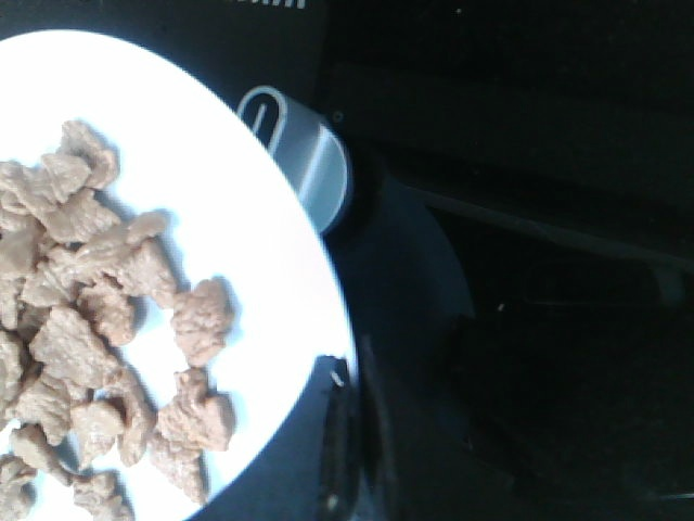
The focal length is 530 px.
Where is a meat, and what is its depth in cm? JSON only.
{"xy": [203, 317], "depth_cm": 14.4}
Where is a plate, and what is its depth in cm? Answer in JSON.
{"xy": [193, 163], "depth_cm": 13.9}
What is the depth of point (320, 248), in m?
0.118
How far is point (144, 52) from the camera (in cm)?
13.1
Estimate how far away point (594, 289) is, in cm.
14.4
